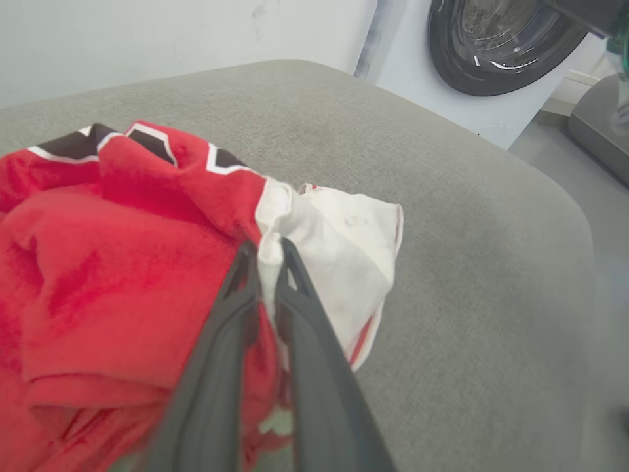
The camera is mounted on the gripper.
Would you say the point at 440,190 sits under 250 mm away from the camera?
No.
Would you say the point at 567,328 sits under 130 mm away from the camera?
No.
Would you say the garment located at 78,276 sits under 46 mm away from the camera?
No.
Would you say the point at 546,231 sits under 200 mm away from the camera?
No.
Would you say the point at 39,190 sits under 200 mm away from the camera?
Yes.
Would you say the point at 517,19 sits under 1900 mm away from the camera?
Yes.
